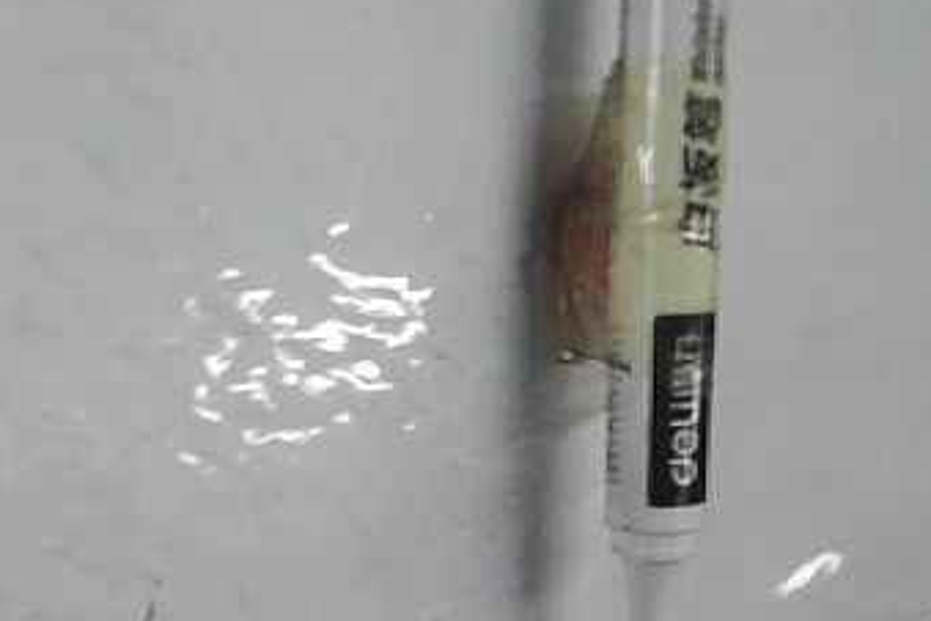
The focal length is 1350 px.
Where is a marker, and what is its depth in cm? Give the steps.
Location: (638, 229)
Edge pixels: (561, 290), (715, 297)
Apparent span = √((715 − 561)² + (297 − 290)²) = 154 px
Physical span ≈ 2.4 cm
Depth = focal length × physical span ÷ apparent span = 1350 × 2.4 ÷ 154 = 21.0 cm
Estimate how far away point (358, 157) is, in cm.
19.5
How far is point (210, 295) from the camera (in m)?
0.185
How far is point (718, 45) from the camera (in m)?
0.198
